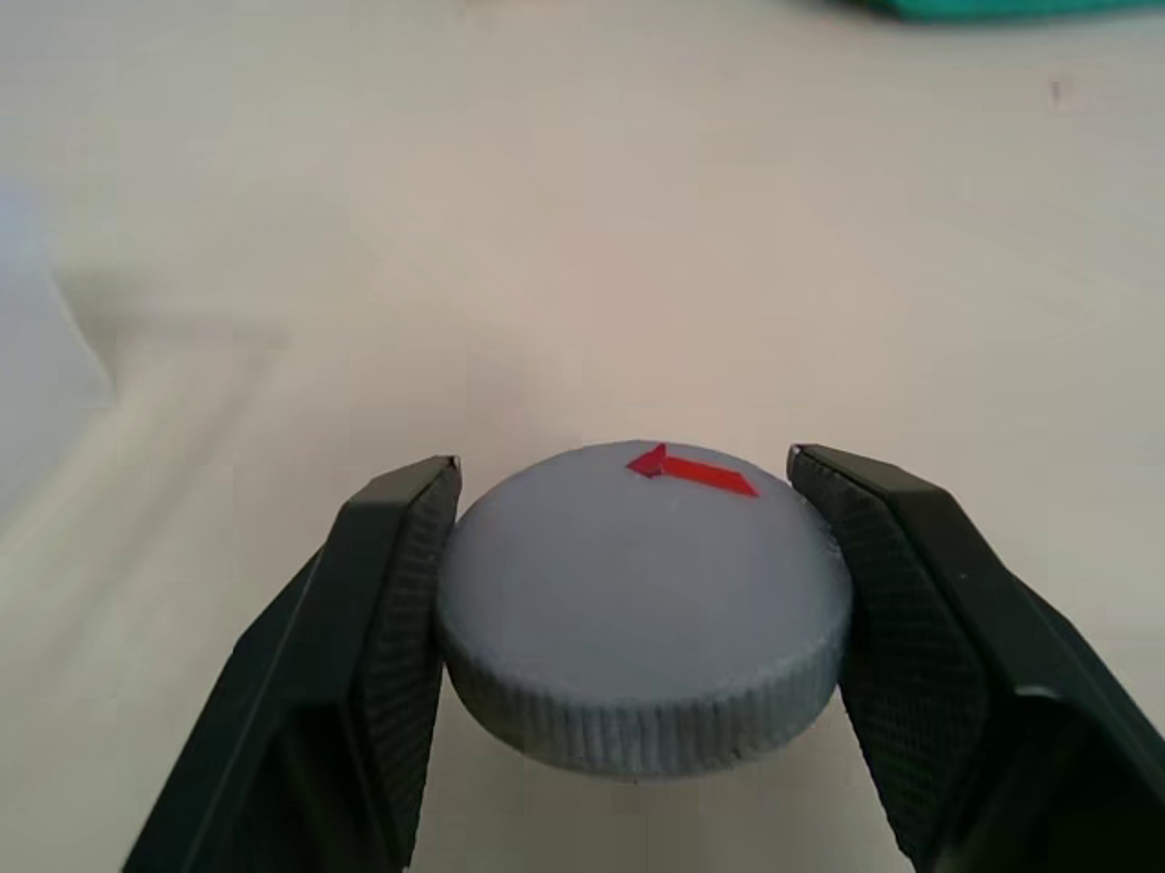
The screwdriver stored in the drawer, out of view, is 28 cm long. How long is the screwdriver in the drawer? 28 cm
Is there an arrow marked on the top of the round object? Yes, there is.
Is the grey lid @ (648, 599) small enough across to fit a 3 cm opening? No.
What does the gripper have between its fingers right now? It is holding a round grey lid with ridged sides.
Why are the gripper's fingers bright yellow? They aren't yellow; they're black.
